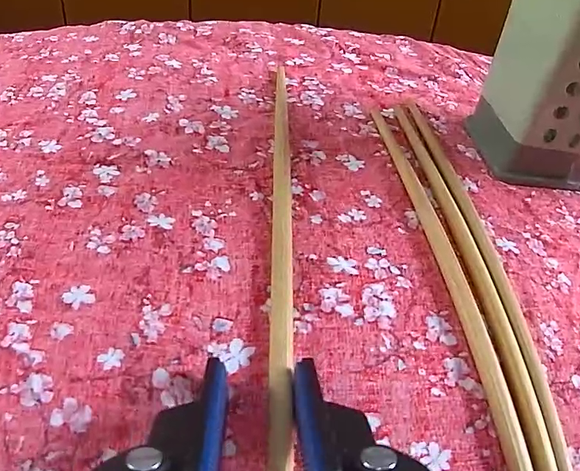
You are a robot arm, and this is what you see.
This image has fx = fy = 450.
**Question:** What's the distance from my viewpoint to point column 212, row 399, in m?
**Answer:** Estimated at 0.097 m.

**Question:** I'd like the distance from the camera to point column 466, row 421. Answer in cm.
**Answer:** It's 12.7 cm away.

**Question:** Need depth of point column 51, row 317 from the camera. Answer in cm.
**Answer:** I'd say 13.4 cm.

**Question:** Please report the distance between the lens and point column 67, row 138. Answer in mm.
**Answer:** Its depth is about 200 mm.

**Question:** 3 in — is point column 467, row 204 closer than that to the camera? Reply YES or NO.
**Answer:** NO

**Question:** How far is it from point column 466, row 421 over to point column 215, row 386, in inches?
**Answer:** Approximately 3.2 in.

